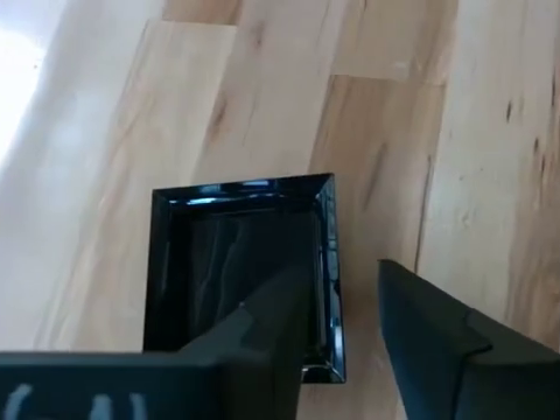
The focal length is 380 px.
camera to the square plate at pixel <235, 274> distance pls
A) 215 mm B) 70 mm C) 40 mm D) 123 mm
D
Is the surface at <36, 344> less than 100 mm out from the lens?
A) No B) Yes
A
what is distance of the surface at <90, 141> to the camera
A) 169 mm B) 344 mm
A
